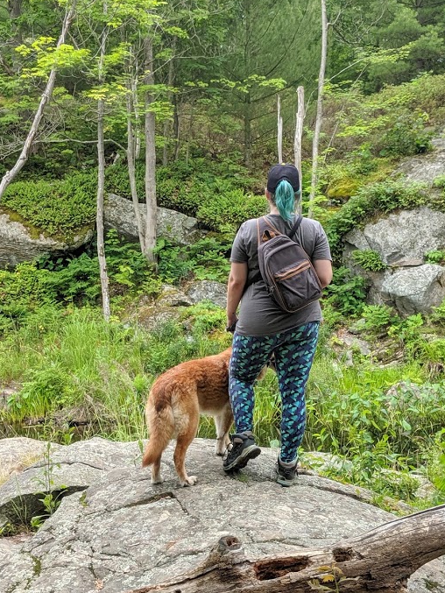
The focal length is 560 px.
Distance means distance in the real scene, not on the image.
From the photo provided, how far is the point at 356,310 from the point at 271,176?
30.6 ft

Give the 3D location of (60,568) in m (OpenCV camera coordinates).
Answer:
(-0.98, 1.64, 3.28)

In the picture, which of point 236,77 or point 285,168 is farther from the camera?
point 236,77

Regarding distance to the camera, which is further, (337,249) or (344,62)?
(344,62)

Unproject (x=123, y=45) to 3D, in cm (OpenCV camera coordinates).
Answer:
(-217, -546, 1260)

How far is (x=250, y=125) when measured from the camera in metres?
18.6

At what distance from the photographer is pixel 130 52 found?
1347cm

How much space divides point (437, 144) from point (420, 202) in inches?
110

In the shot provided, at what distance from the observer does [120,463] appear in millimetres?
5201

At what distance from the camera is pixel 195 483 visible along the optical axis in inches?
164

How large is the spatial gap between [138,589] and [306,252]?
2.40 m

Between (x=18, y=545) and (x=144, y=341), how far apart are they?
6480mm

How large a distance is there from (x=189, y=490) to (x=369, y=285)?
9797 millimetres

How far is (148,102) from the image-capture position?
15787 mm

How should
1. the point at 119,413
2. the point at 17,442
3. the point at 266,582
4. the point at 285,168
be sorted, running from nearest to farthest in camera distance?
the point at 266,582
the point at 285,168
the point at 17,442
the point at 119,413

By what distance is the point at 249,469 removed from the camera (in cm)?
445

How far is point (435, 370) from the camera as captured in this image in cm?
940

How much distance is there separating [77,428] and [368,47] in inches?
588

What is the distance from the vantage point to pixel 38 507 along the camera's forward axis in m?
4.62

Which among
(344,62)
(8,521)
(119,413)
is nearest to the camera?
(8,521)

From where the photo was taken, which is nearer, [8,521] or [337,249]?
[8,521]

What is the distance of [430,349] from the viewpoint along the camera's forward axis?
32.4 feet

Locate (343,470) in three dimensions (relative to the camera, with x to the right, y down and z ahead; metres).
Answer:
(1.10, 1.58, 4.95)
